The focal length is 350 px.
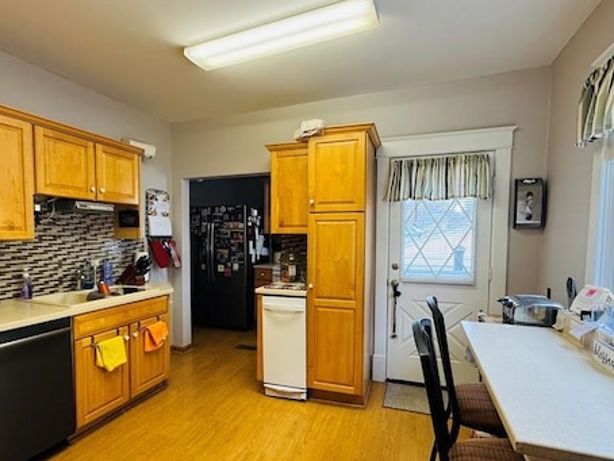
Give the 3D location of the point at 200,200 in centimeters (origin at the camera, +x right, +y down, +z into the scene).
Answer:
(-176, -46, 572)

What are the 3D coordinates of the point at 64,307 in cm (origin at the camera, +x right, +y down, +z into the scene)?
(-157, 50, 214)

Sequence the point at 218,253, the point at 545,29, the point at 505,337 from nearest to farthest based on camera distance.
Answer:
the point at 505,337
the point at 545,29
the point at 218,253

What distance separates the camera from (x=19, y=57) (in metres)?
2.53

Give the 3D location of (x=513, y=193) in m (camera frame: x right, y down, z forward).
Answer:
(1.62, -0.27, 2.95)

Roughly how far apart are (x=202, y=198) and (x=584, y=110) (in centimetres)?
488

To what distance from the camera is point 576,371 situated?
145 cm

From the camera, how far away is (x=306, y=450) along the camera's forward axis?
218 cm

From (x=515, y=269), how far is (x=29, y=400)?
11.5 feet

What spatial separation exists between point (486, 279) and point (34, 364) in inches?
128

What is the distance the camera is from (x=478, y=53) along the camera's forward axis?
2690mm

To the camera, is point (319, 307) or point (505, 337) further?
point (319, 307)

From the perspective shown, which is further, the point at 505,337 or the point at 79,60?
the point at 79,60

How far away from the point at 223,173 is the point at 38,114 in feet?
5.49

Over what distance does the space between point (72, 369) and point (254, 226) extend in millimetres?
3299

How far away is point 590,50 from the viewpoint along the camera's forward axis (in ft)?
7.36

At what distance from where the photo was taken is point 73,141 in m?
2.52

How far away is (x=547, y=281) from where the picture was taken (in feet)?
8.85

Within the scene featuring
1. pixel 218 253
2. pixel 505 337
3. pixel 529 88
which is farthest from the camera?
pixel 218 253

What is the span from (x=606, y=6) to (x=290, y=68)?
6.09 ft

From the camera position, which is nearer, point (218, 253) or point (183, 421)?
point (183, 421)

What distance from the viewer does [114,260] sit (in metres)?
3.29

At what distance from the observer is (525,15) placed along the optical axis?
7.41ft
